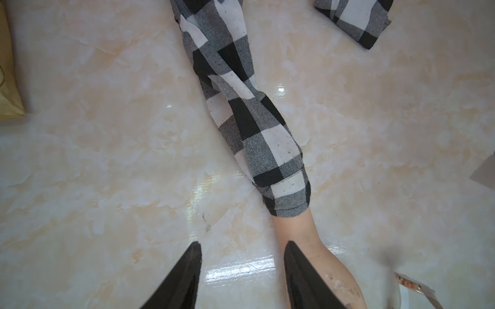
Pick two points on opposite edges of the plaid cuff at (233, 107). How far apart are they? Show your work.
Physical size ≈ 7.0 cm
Opposite edges: (211, 116), (265, 95)
Apparent size = √((265 - 211)² + (116 - 95)²) = 58 px
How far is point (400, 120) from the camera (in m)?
0.25
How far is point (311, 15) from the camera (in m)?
0.26
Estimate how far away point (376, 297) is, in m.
0.23
